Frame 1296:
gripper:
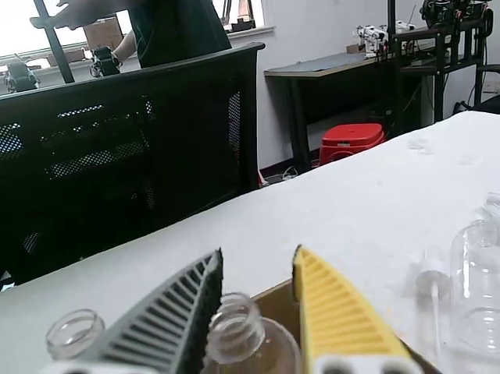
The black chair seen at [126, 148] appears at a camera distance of 0.51 m.
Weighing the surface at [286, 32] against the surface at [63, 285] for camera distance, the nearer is the surface at [63, 285].
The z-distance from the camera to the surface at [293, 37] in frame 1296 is 2.33 m.
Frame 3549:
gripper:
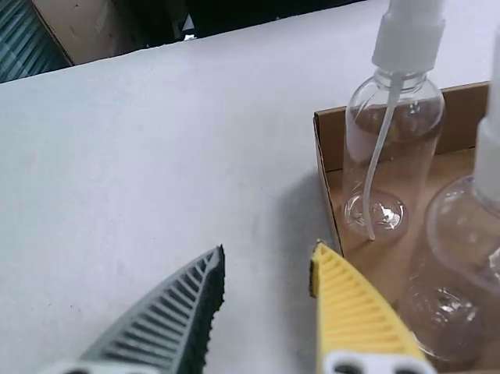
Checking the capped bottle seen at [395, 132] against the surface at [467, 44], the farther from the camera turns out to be the surface at [467, 44].
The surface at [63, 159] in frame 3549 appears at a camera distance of 0.42 m.
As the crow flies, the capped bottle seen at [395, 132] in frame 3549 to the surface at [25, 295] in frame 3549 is 0.32 m.
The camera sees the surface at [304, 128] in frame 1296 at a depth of 2.26 m.
